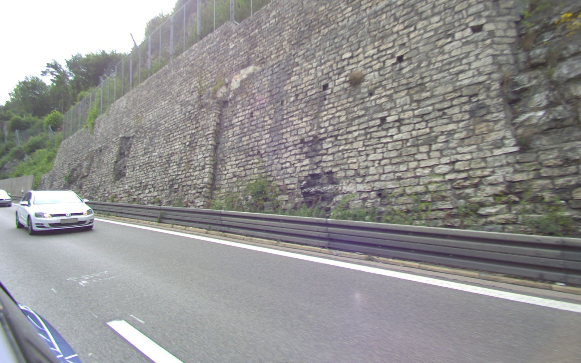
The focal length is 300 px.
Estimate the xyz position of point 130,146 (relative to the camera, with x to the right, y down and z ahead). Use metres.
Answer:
(-8.81, -1.88, 17.15)

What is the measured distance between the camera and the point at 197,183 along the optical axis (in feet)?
38.7

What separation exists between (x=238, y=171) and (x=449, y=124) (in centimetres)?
682

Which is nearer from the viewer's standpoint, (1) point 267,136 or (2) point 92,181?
(1) point 267,136

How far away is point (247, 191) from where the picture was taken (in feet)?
33.4

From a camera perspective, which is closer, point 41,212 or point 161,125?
point 41,212

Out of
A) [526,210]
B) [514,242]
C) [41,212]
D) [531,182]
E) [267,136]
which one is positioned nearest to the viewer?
[514,242]

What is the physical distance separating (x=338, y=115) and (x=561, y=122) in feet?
15.4

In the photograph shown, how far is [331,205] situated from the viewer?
8030 mm

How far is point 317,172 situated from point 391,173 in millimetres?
2144

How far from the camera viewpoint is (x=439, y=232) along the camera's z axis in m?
5.34

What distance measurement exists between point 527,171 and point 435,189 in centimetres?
158

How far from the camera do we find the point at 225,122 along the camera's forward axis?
1218 cm

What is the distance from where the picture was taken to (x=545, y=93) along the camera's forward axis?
18.6 ft

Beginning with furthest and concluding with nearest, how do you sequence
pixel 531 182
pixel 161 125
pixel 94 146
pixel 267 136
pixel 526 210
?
pixel 94 146 > pixel 161 125 > pixel 267 136 > pixel 531 182 > pixel 526 210

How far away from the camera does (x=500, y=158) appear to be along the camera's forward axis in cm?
581

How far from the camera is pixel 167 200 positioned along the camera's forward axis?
42.7 ft

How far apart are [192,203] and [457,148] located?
9194 millimetres

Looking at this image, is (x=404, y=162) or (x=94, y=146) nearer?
(x=404, y=162)

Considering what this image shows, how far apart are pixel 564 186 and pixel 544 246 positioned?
1.46 meters

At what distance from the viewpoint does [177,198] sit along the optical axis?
12.5 meters

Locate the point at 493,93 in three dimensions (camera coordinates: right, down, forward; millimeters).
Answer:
(4226, -1721, 6158)

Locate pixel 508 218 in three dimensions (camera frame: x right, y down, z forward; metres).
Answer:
(4.06, 0.68, 5.50)
